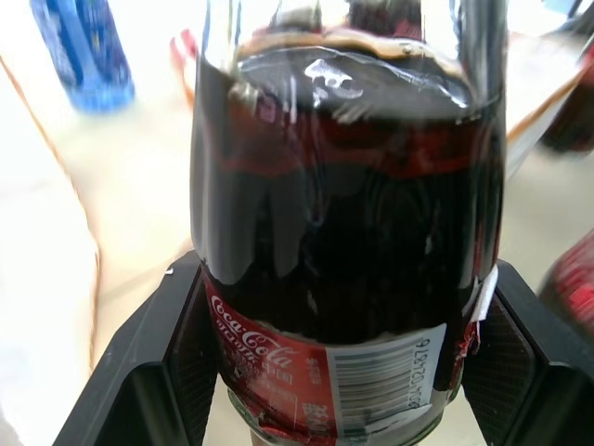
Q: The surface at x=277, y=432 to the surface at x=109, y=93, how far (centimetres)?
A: 41.4 centimetres.
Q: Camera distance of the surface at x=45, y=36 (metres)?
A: 0.345 metres.
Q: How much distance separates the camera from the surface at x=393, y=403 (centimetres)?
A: 6.3 centimetres.
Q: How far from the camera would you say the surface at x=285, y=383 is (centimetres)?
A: 6.2 centimetres.
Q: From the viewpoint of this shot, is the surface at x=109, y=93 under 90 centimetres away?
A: Yes.
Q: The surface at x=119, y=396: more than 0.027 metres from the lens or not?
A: Yes.
